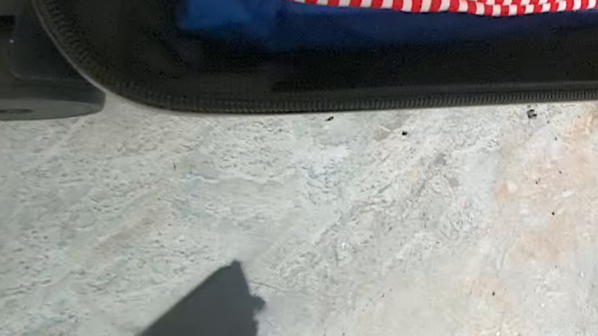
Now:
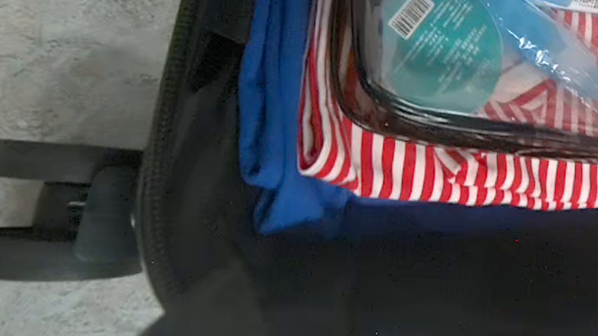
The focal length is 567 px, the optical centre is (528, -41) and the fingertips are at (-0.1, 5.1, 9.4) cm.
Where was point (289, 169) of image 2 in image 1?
out of view
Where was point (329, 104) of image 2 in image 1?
out of view
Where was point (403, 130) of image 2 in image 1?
out of view
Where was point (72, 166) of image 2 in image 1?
out of view
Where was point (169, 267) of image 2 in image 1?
[79, 40]
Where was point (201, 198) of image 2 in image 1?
[118, 2]
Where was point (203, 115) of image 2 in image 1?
out of view
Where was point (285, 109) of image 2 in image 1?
out of view
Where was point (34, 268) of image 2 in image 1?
out of view
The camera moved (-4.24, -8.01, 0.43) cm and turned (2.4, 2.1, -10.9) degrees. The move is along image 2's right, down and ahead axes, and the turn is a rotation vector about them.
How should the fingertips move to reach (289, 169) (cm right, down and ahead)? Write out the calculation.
Match in image 1: out of view, so can't triangulate
Depth by eye ≈ 19.5 cm
Right of the camera ≈ -8.2 cm
Down from the camera ≈ 6.7 cm
Offset = (right, down, depth) − fingertips = (-8.2, 6.7, 19.5) − (-0.1, 5.1, 9.4) = (-8.1, 1.6, 10.1) cm
Between the fingers? no
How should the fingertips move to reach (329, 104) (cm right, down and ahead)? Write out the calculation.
Match in image 1: out of view, so can't triangulate
Depth by eye ≈ 21.0 cm
Right of the camera ≈ -7.3 cm
Down from the camera ≈ 5.0 cm
Offset = (right, down, depth) − fingertips = (-7.3, 5.0, 21.0) − (-0.1, 5.1, 9.4) = (-7.2, -0.1, 11.6) cm
Between the fingers? no
